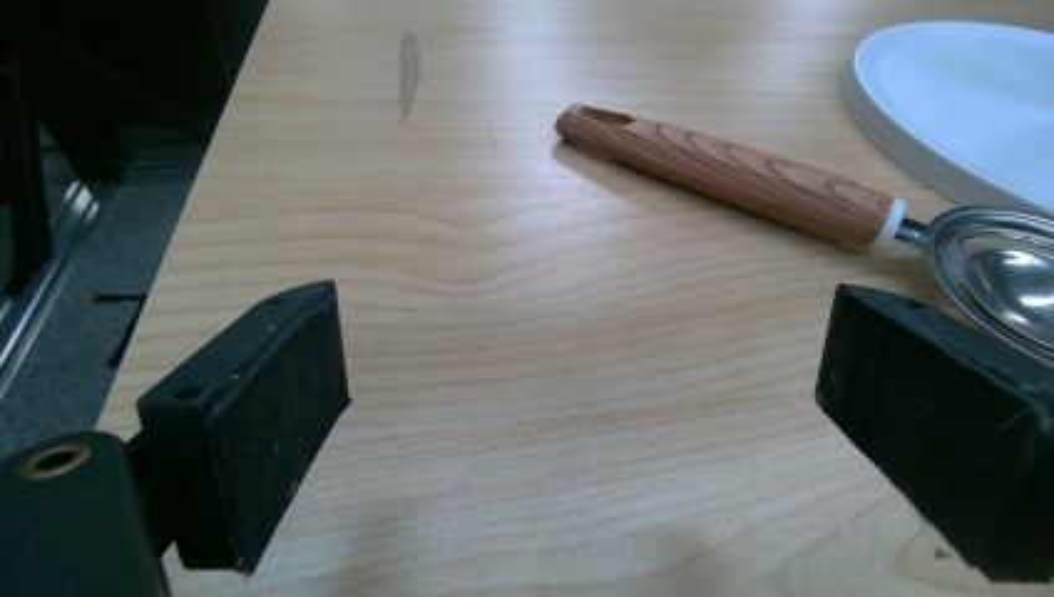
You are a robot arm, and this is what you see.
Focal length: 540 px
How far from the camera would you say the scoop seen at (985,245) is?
6.8 in.
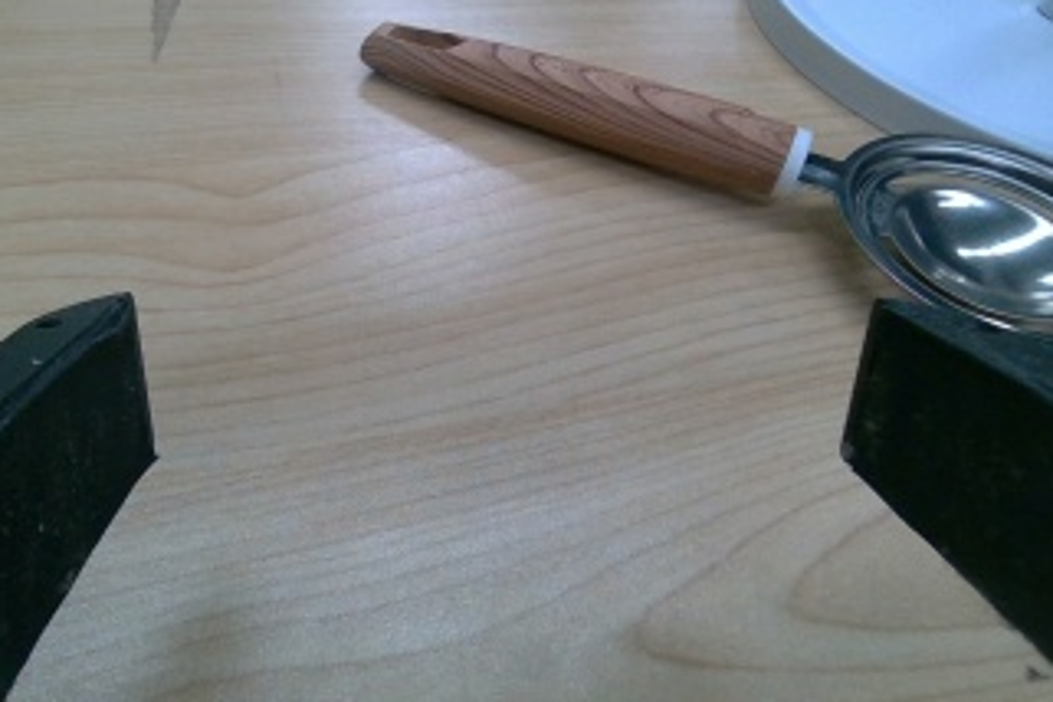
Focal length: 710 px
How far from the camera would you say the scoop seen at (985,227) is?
6.5 in.
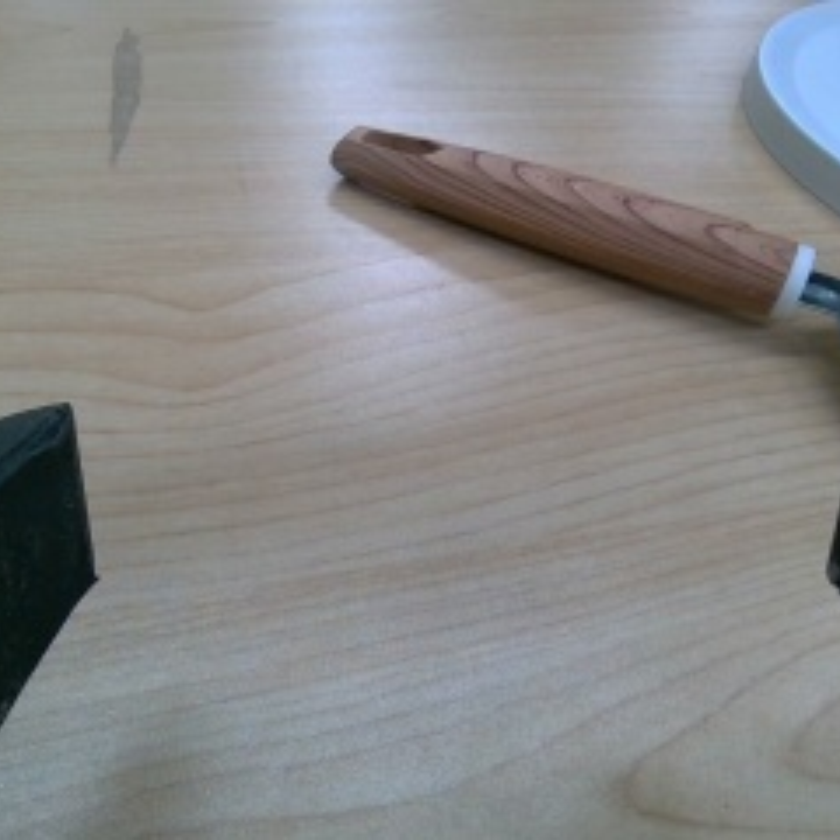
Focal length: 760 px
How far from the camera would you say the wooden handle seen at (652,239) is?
6.9 in.
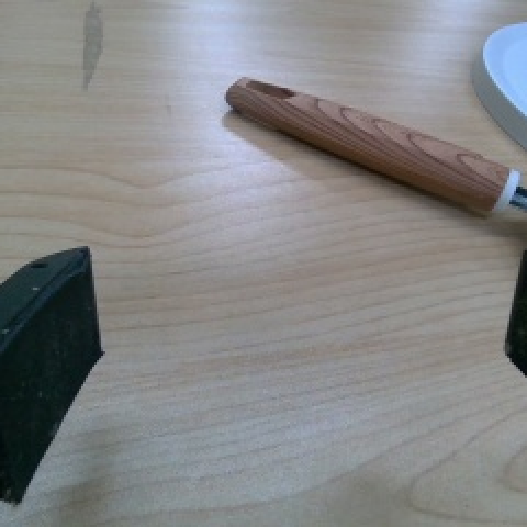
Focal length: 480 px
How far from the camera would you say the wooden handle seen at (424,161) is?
7.1 in.
